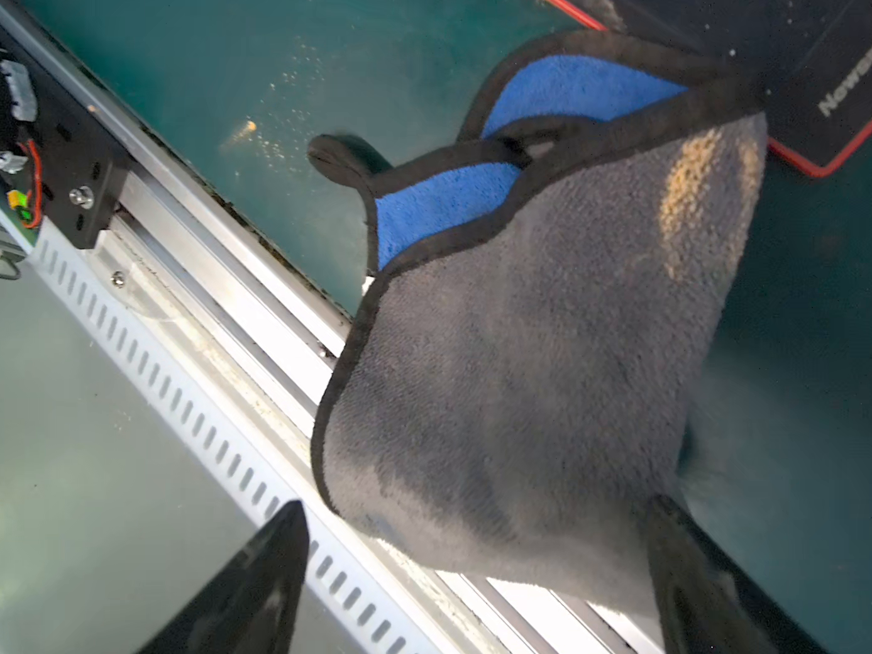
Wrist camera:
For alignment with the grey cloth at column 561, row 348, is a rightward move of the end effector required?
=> Yes.
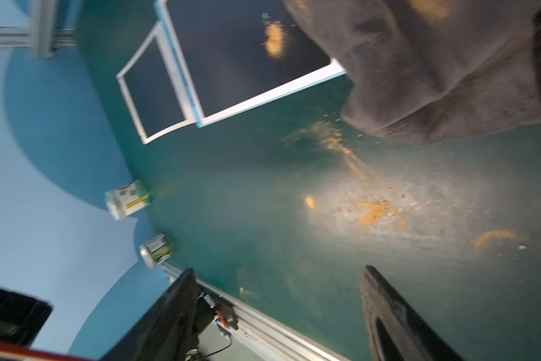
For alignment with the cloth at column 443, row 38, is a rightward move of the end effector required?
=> Yes.
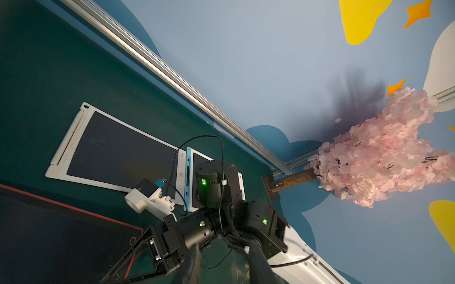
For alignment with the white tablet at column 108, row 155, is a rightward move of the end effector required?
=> No.
